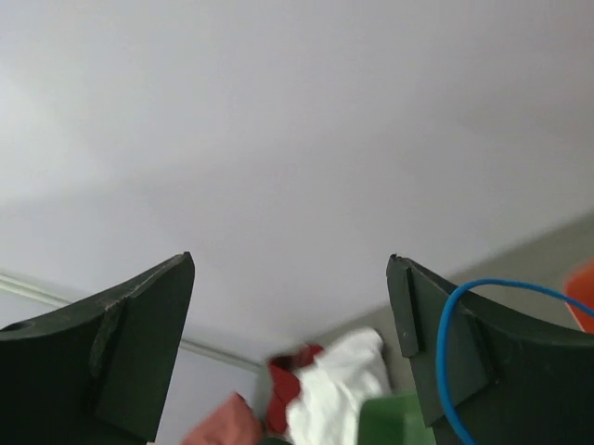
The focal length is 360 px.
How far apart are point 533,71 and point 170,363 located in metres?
0.244

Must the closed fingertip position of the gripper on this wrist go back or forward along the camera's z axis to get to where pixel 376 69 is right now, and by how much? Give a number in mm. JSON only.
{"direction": "forward", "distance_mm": 81}

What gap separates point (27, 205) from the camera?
0.510 m

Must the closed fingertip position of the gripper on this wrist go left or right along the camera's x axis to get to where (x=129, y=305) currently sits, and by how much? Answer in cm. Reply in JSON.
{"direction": "left", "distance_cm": 4.1}

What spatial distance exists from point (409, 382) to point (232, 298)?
33.9 centimetres

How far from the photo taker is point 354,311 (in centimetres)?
56.9

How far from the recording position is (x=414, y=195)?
1.053 feet

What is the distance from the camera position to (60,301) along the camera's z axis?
0.875 meters

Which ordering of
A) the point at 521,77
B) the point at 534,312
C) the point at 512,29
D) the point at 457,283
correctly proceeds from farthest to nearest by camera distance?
the point at 457,283, the point at 534,312, the point at 521,77, the point at 512,29

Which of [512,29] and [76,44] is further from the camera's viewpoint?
[76,44]

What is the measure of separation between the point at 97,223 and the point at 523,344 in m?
0.546

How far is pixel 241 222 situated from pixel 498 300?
27.6cm

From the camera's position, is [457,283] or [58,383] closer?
[58,383]

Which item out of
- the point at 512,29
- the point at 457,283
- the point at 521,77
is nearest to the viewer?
the point at 512,29

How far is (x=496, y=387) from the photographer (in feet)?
0.239

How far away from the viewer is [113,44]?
257 millimetres

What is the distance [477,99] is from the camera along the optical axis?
0.767 ft

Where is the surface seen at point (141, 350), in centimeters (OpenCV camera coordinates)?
(-4.4, 3.6, 10.1)

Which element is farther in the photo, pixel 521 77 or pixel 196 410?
pixel 196 410

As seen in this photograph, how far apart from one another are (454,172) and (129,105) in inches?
10.78

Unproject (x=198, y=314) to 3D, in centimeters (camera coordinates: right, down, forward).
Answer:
(-21.1, 19.5, 76.4)

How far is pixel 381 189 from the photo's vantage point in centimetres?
32.4

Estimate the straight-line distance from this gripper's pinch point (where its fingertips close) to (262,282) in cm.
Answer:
41.0

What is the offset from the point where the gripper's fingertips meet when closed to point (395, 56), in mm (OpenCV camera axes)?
(62, -120, 72)

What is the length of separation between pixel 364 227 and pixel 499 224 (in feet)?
0.412

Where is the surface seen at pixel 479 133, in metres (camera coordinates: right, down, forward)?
(0.128, -0.062, 0.255)

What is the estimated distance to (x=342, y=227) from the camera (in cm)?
38.7
